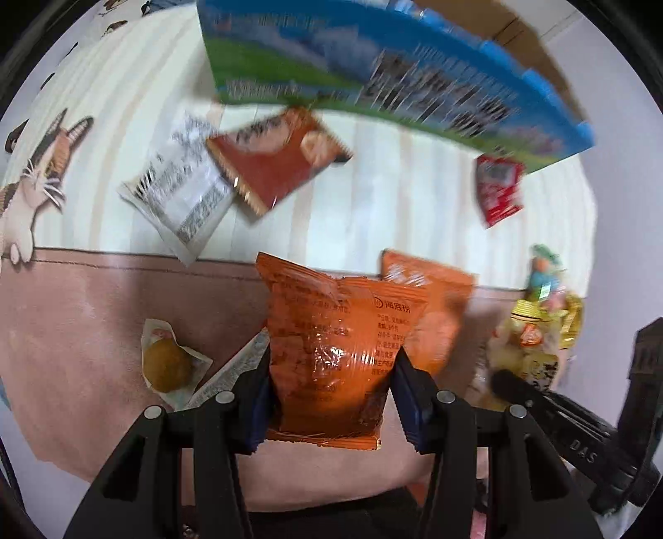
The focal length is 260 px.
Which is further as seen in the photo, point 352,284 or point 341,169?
point 341,169

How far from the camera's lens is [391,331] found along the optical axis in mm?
96

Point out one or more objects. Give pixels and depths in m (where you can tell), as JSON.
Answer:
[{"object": "blue-green milk carton box", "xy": [394, 79], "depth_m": 0.132}, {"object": "wrapped round snack", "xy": [166, 365]}, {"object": "white packet", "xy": [182, 195]}, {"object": "red-brown packet", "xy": [278, 162]}, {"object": "orange snack packet", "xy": [336, 332], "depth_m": 0.090}, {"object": "pink mat", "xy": [83, 315]}]

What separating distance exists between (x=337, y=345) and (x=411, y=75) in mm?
174

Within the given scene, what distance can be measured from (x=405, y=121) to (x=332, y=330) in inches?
7.50

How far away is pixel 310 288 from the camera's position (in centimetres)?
9.2

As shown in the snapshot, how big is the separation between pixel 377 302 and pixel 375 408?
45mm

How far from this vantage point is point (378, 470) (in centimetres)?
24.0

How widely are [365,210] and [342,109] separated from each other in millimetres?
88

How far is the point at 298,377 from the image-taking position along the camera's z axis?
0.087 meters

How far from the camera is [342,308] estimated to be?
92 mm

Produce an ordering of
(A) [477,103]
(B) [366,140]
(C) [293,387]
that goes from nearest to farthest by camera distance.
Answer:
(C) [293,387], (A) [477,103], (B) [366,140]

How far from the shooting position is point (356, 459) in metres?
0.235

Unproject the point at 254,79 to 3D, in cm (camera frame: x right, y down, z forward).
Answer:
(-5.6, -14.3, 13.3)

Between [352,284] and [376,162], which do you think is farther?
[376,162]

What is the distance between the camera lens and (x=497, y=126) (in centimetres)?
15.7

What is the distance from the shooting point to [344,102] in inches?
6.44

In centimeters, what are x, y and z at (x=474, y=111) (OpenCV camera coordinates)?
(11.4, -13.6, 14.7)
